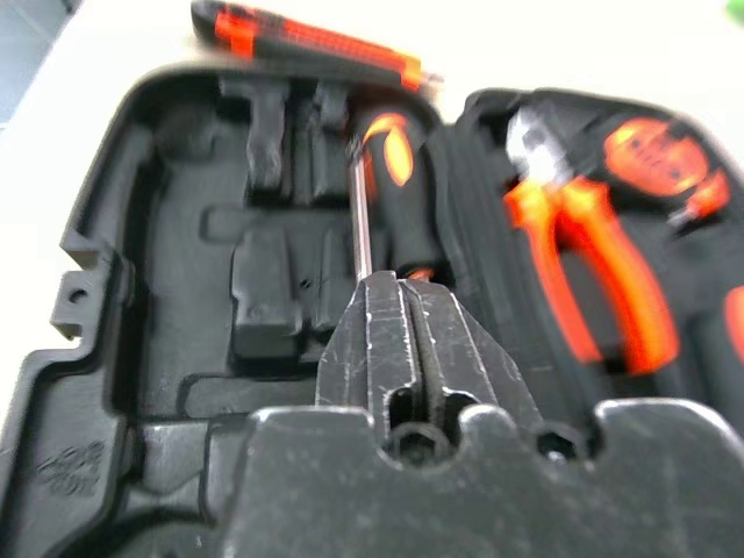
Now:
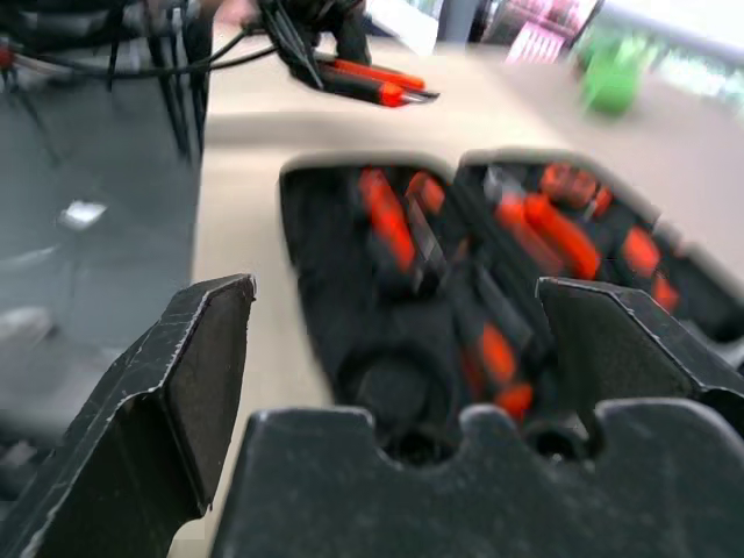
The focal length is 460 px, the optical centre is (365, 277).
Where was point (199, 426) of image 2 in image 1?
on the gripper
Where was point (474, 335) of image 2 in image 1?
hidden
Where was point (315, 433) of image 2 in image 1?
on the gripper
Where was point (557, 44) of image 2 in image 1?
out of view
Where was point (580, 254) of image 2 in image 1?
[637, 310]
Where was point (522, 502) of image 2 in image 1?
on the gripper
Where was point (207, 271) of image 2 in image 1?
out of view
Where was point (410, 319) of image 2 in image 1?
hidden
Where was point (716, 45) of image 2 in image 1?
out of view
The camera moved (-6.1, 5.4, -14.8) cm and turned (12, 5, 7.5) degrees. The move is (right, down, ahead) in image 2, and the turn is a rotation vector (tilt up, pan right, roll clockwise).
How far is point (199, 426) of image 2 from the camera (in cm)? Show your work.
In image 1: it moves with the camera, so can't triangulate
Estimated depth ≈ 6.6 cm
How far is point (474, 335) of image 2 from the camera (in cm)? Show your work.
In image 1: hidden, so can't triangulate
Estimated depth ≈ 26.4 cm
